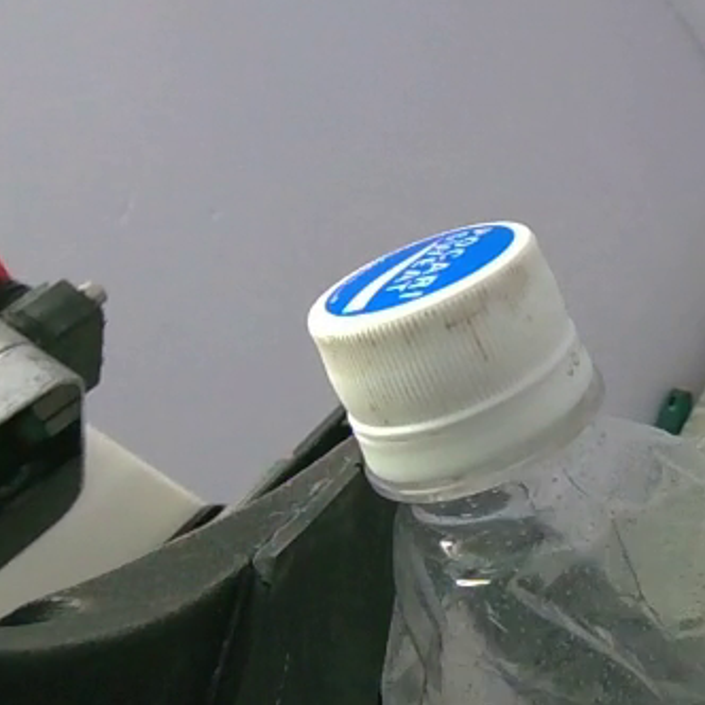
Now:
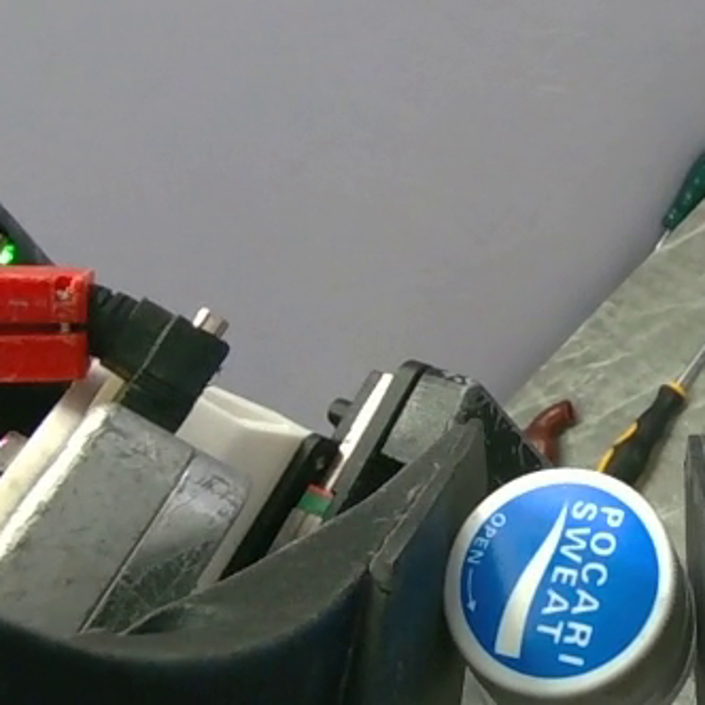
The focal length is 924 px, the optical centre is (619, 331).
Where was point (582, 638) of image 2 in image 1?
moved
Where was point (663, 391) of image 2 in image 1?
hidden
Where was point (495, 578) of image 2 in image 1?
moved
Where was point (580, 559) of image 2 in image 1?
moved
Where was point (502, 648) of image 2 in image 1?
moved
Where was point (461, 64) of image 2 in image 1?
hidden
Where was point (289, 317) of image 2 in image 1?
hidden
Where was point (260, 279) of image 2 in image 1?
hidden
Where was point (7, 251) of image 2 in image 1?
moved
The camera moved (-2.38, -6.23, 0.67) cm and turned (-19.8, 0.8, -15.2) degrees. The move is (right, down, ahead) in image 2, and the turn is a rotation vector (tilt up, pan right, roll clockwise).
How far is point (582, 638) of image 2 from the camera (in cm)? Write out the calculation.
In image 1: it moved, so can't triangulate
Depth ~ 10.6 cm
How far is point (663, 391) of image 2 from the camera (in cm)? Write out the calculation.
In image 1: hidden, so can't triangulate
Depth ~ 69.5 cm
